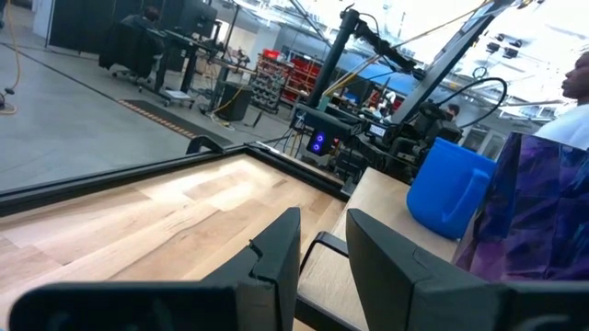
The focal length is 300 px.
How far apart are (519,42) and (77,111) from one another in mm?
5732

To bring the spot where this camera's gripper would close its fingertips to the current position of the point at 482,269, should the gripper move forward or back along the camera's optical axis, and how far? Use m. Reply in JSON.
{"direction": "forward", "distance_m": 0.082}

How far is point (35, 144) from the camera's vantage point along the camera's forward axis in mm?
2119

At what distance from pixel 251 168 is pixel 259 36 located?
4.716 metres

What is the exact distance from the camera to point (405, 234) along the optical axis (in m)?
0.291

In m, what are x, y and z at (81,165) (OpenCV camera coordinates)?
(-1.527, -0.019, 2.090)

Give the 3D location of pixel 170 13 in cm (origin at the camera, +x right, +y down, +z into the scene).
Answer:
(-181.5, -223.4, 424.5)

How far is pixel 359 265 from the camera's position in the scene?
9.1 cm

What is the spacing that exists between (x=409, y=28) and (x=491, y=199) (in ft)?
16.540

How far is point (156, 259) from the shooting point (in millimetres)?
345

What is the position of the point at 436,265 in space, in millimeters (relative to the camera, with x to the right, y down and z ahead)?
(31, 22, 66)

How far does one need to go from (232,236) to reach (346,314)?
306 millimetres

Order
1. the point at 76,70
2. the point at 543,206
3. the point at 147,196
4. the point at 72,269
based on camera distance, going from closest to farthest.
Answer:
the point at 543,206 → the point at 72,269 → the point at 147,196 → the point at 76,70

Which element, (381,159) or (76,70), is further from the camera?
(76,70)

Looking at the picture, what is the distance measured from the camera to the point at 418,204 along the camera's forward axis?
341mm

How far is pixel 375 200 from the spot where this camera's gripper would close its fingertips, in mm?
258

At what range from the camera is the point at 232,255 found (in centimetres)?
40.8

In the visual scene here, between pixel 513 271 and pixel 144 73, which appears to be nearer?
pixel 513 271

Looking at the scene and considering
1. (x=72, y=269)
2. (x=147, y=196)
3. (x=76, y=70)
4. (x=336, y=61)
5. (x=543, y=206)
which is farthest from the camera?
(x=76, y=70)

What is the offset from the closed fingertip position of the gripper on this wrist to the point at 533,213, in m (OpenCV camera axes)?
(0.129, 0.008, 0.064)

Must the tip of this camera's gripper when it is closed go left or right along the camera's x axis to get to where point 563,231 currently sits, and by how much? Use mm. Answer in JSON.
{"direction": "right", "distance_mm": 138}

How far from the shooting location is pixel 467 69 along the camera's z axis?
467.2 cm

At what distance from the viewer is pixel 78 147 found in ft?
7.513

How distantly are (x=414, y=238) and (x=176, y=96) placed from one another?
464.1 cm

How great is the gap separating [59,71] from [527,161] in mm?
5000

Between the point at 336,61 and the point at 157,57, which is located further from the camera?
the point at 157,57

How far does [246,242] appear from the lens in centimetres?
44.3
